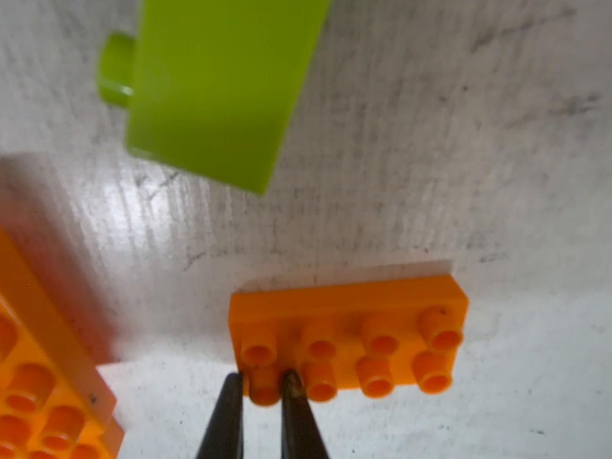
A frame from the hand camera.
Query: The flat orange lego brick at x=347, y=328 — depth, in inches?
Result: 3.7
Query: Please tell me the depth of pixel x=483, y=42 as seen from the camera. Use inches.
Result: 2.8
Query: Measure the straight-line distance from the flat orange lego brick at x=347, y=328 to pixel x=156, y=173. Use inches.
Result: 2.5
Query: What depth does the camera see pixel x=281, y=328 at, in inches?
Result: 3.5
Query: what is distance of pixel x=219, y=220 to the camera
Use inches.
Result: 3.3
Query: I'd like the distance from the camera to pixel x=456, y=149. Use inches.
Result: 3.3
